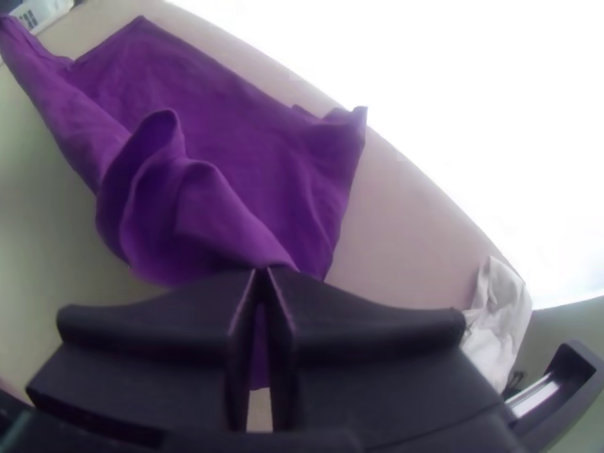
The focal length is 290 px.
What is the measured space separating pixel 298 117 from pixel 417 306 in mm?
312

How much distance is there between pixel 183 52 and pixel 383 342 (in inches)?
20.82

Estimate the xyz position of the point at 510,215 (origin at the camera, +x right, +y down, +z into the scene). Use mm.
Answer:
(426, -7, 472)

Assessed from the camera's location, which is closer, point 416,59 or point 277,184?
point 277,184

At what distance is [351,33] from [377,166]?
11.94 inches

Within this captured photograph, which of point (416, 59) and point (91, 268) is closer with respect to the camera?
point (91, 268)

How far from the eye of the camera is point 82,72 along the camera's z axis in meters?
0.35

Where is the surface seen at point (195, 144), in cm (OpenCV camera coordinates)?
(-14.1, -10.7, 35.2)

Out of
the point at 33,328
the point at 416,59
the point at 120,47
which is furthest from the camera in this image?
the point at 416,59

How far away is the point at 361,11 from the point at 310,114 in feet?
0.93

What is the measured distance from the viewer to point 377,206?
399 millimetres

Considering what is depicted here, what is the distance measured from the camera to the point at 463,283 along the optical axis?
39.7cm

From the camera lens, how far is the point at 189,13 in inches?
17.43

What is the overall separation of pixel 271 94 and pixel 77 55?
0.41 metres

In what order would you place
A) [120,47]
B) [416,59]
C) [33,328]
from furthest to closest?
[416,59], [120,47], [33,328]

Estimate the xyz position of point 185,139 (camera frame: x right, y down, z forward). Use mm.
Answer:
(-155, -115, 352)

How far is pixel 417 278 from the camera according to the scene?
0.38 metres

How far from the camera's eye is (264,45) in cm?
44.9

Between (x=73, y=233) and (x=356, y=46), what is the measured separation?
0.60 metres

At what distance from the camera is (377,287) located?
14.44 inches

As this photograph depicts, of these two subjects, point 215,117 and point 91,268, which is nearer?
point 91,268

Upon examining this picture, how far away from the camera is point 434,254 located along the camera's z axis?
1.310 ft

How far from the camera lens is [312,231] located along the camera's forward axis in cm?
32.5
